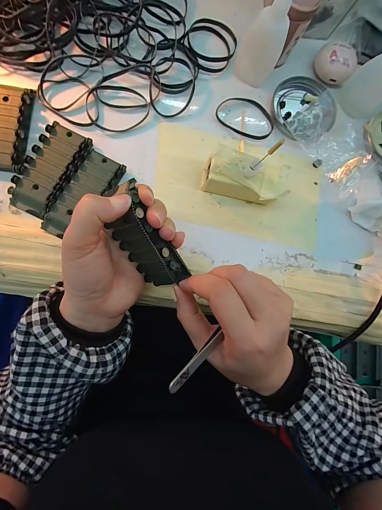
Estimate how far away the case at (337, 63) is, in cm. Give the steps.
Edge pixels: (335, 41), (335, 86)
True size ≈ 5.4 cm
Size in the image = 86 - 41 = 45 px
Focal length ≈ 240 px
Distance from the camera = focal length * true size / size in the image = 240 * 5.4 / 45 = 28.8 cm
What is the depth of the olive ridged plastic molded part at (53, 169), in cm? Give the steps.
Edge pixels: (73, 131), (22, 210)
True size ≈ 9.6 cm
Size in the image = sqrt((73 - 22)^2 + (210 - 131)^2) = 94 px
Distance from the camera = focal length * true size / size in the image = 240 * 9.6 / 94 = 24.5 cm
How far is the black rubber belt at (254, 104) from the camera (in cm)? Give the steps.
Edge pixels: (220, 103), (271, 133)
True size ≈ 7.1 cm
Size in the image = sqrt((271 - 220)^2 + (133 - 103)^2) = 59 px
Distance from the camera = focal length * true size / size in the image = 240 * 7.1 / 59 = 28.9 cm
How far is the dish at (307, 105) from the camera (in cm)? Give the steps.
Edge pixels: (304, 76), (304, 142)
True size ≈ 8.0 cm
Size in the image = 142 - 76 = 66 px
Distance from the camera = focal length * true size / size in the image = 240 * 8.0 / 66 = 29.1 cm
